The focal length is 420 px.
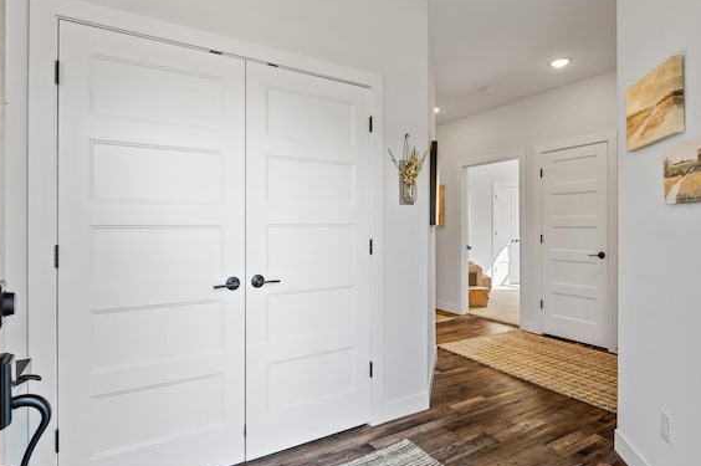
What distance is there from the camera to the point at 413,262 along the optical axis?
8.89 feet

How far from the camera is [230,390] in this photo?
212 centimetres

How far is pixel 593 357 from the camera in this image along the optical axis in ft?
12.6

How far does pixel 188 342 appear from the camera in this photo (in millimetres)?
2019

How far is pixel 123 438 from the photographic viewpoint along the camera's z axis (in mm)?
1878

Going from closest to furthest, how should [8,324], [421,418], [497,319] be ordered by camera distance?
[8,324]
[421,418]
[497,319]

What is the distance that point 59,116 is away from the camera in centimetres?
173

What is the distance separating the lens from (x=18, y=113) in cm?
165

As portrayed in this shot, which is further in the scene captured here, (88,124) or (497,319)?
(497,319)

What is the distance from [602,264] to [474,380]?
198 cm

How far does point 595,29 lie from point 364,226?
250 centimetres

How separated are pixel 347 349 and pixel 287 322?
1.41 feet

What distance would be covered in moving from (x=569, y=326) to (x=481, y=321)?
3.77 ft

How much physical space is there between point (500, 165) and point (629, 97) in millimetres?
6903

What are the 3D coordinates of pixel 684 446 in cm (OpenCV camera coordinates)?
(133, 85, 164)

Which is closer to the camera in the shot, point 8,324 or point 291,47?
point 8,324

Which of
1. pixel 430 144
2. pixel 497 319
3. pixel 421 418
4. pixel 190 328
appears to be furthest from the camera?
pixel 497 319

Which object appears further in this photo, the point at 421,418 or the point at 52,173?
the point at 421,418

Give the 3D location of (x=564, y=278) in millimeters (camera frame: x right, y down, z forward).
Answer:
(2343, 502, 4511)

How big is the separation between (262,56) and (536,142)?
3.63m

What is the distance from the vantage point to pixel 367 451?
2.26 m

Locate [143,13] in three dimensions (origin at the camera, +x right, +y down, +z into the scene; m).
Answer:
(-0.92, -0.98, 1.88)

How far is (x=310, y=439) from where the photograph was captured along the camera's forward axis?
235cm
